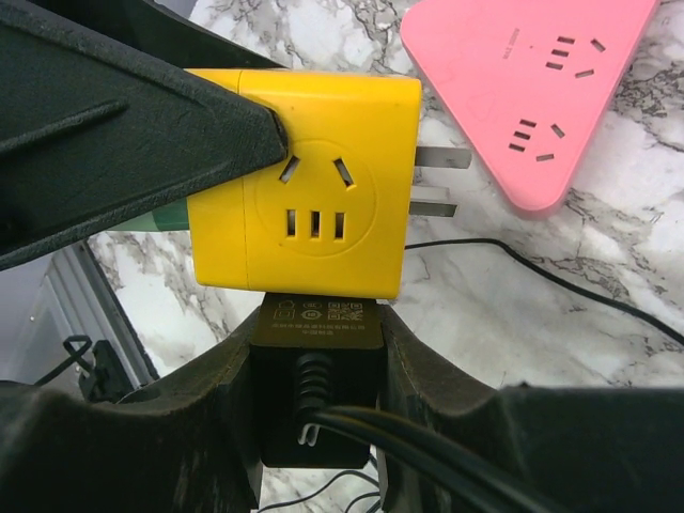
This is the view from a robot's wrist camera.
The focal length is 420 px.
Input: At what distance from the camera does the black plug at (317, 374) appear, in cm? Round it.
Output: 10 centimeters from the camera.
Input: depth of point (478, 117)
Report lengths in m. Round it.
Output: That's 0.21 meters.
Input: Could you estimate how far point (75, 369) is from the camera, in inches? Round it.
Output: It's roughly 20 inches from the lens.
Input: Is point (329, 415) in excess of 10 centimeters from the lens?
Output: No.
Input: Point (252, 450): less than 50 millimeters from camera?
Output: No.
